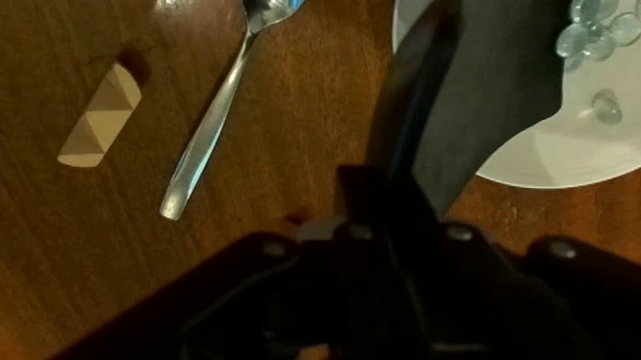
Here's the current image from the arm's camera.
The additional distance from the camera to the spot at pixel (x=300, y=23), beyond the spot at pixel (x=636, y=271), is 24.4cm.
Of the spot at pixel (x=124, y=297) and the spot at pixel (x=588, y=52), the more remote from the camera is the spot at pixel (x=124, y=297).
From the lens, the spot at pixel (x=98, y=299) is about 44.8cm away.
The depth of the spot at pixel (x=219, y=356) is 10.5cm.
The estimated depth of the spoon at (x=212, y=124) from the camera is 38.2cm.
The picture puts the spot at pixel (x=50, y=156) at a depth of 38.8cm.
